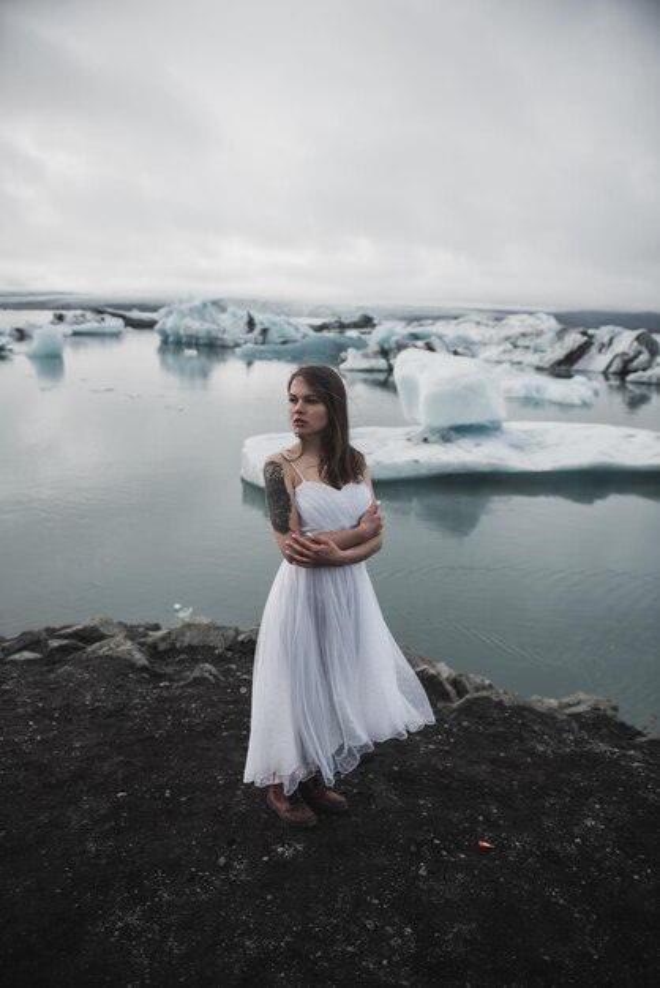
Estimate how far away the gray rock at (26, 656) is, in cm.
396.1
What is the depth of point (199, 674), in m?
3.70
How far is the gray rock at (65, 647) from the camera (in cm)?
414.8
